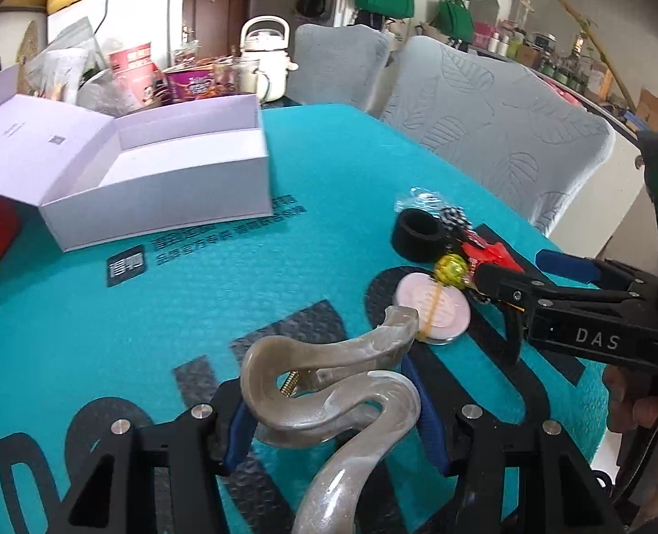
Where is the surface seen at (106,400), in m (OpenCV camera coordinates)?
(-0.135, 0.078, 0.121)

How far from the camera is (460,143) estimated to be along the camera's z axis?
447 mm

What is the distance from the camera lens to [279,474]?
11.4cm

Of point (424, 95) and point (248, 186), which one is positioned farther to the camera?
point (424, 95)

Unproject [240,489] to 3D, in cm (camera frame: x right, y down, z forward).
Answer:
(-4.4, 10.8, 10.5)

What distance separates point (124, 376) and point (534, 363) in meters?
0.281

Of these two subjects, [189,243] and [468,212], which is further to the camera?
[468,212]

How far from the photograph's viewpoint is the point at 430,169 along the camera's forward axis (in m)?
0.337

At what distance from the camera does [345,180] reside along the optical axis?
0.298 metres

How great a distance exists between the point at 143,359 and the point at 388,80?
0.771 meters

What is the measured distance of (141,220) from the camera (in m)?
0.209

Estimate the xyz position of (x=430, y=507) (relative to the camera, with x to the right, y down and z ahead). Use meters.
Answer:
(0.053, 0.124, 0.104)

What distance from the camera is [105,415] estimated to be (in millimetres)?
114

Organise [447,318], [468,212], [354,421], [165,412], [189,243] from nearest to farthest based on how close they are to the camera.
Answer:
1. [354,421]
2. [165,412]
3. [447,318]
4. [189,243]
5. [468,212]

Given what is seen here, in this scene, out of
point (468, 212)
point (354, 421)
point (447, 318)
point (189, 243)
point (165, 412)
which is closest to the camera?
point (354, 421)

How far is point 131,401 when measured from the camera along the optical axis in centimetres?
12.5

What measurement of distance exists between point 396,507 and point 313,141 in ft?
1.285

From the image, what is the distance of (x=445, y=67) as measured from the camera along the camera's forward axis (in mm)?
430

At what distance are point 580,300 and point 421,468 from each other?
0.379ft

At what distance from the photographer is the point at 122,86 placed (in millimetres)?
324

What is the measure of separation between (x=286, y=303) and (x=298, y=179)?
0.520ft

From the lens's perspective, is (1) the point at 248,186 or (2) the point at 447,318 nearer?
(2) the point at 447,318

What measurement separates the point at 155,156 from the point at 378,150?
0.976 ft
